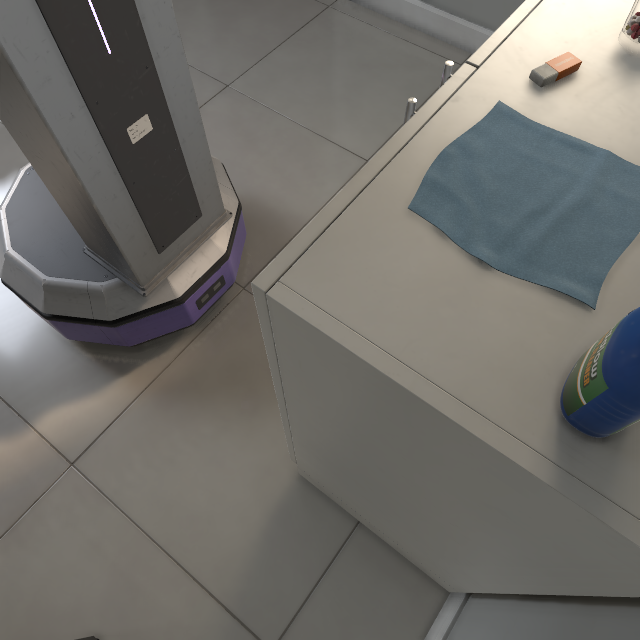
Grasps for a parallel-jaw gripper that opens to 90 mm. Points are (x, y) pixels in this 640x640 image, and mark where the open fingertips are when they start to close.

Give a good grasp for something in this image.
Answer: [[540, 62], [568, 82]]

